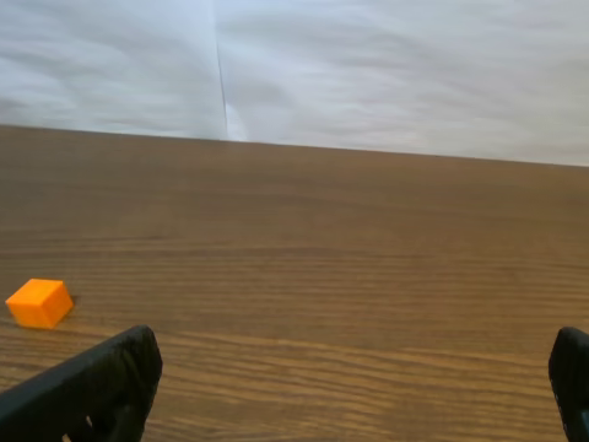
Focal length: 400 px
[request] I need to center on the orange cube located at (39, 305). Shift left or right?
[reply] left
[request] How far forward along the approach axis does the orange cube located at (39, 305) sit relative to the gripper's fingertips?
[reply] approximately 16 cm
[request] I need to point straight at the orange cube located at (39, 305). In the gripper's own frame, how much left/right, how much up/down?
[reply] left 24 cm, down 12 cm
